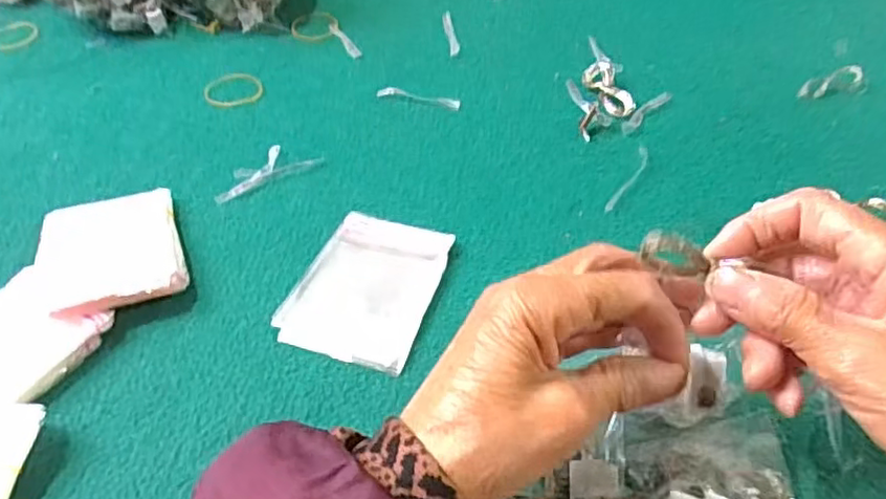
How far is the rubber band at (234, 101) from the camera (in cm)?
53.3
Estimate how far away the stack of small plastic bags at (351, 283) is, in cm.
38.8
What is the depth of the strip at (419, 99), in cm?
50.7
